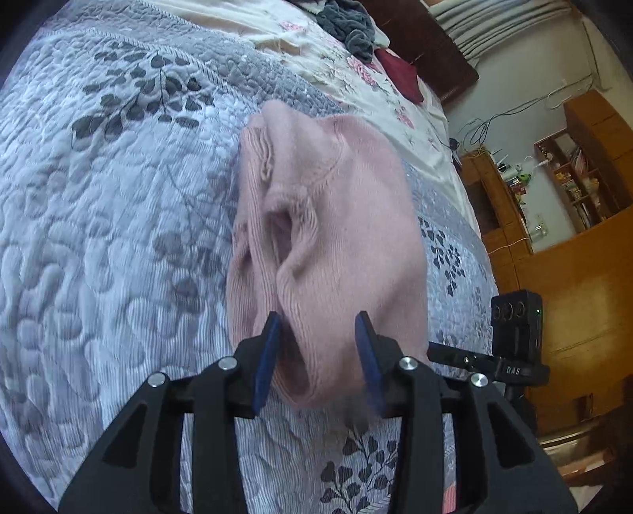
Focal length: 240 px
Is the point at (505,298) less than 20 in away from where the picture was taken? Yep.
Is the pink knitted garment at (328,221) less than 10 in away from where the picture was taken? Yep.
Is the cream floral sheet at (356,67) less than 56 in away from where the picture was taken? Yep.
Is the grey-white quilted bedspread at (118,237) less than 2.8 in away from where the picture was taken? Nope.
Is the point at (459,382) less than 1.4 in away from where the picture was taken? Nope.
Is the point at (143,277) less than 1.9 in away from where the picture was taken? Nope.
